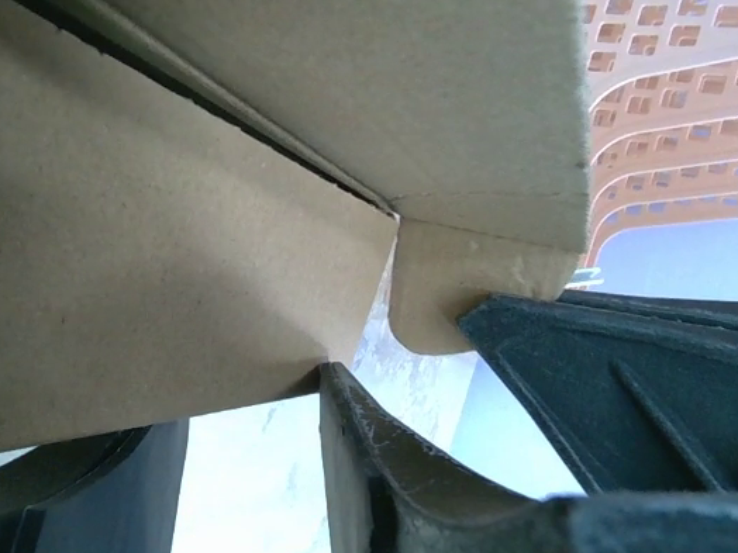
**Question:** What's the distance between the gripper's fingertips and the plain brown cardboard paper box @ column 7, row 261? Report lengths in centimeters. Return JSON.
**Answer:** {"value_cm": 8.5}

